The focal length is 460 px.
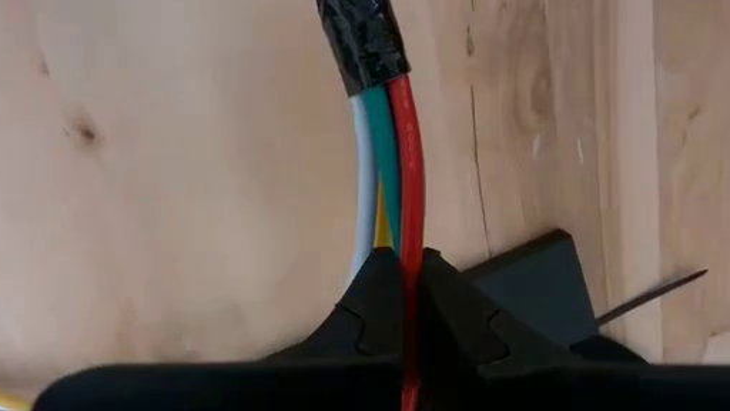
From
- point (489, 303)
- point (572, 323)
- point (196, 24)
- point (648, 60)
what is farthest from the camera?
point (572, 323)

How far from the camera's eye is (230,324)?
0.624 feet

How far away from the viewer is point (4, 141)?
0.527ft

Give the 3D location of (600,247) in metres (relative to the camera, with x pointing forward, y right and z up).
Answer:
(0.205, 0.106, -0.019)

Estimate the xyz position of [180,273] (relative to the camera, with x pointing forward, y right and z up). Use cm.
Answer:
(18.2, -7.2, -2.6)

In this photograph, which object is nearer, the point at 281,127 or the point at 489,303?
the point at 489,303

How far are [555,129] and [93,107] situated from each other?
176 millimetres

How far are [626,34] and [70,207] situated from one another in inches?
8.85

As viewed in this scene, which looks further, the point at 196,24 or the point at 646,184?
the point at 646,184

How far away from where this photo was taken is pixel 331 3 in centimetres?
8.4

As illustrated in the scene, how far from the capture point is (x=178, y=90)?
16.4cm

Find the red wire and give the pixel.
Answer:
(407, 223)

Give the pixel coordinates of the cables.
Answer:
(388,146)

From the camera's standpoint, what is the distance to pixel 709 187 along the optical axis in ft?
0.67

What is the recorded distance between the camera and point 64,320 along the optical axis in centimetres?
18.0

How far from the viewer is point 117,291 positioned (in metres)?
0.18

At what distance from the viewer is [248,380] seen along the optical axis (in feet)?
0.12

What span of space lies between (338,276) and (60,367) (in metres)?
0.12

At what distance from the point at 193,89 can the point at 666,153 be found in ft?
0.65
